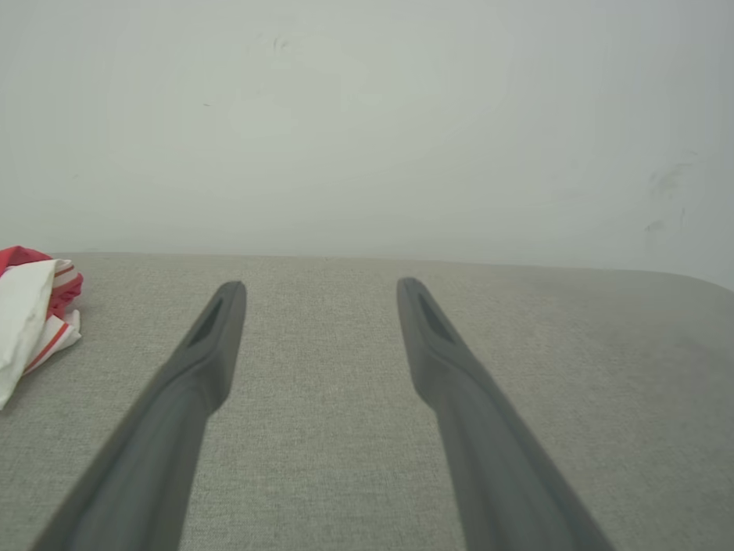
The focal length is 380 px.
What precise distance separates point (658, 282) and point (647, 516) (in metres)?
0.440

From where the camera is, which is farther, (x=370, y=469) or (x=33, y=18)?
(x=33, y=18)

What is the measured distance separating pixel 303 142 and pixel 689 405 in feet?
1.817

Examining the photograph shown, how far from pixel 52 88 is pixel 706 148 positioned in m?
1.109

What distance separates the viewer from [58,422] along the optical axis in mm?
226

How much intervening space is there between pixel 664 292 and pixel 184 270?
62.4cm

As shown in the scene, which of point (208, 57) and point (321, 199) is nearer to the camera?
point (208, 57)

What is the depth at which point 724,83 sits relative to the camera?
66.4 centimetres

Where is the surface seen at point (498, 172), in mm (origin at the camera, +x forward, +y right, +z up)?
(675, 227, 179)

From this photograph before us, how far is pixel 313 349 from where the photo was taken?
0.319 meters

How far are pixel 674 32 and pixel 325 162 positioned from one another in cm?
60.1

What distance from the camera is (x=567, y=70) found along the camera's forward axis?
610 mm

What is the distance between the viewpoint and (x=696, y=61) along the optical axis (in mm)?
637

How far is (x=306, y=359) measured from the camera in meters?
0.308

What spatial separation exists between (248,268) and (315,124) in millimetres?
273

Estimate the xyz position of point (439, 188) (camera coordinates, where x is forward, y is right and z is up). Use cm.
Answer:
(67.0, 12.5, 15.2)

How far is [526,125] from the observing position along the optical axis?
2.107ft

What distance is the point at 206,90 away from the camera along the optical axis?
533mm

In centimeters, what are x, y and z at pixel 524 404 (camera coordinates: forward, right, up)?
(29.9, 11.9, -9.8)

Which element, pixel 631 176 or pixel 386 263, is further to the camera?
pixel 631 176

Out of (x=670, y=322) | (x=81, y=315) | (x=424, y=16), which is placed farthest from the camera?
(x=424, y=16)

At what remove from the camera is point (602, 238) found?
2.558ft

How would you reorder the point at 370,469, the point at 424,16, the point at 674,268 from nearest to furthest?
the point at 370,469, the point at 424,16, the point at 674,268
